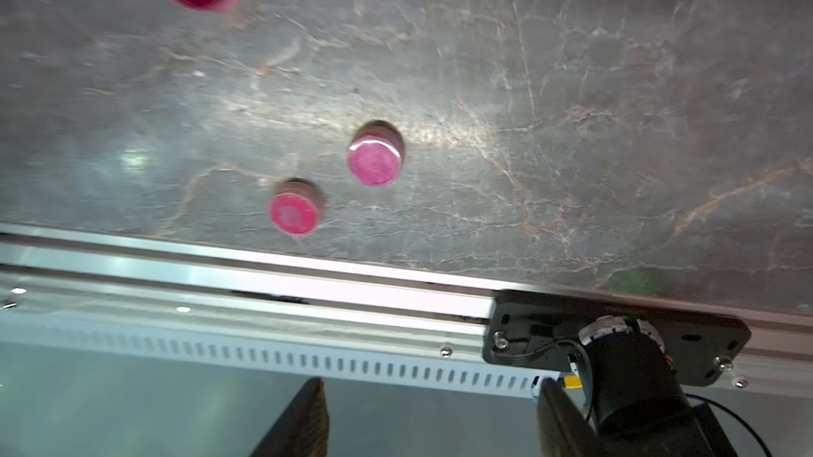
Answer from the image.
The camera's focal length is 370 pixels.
From the viewpoint of this photo, the small pink paint jar at (376, 148) is 22 cm away.
A gripper closing on the small pink paint jar at (376, 148) needs an opening of about 3 cm.
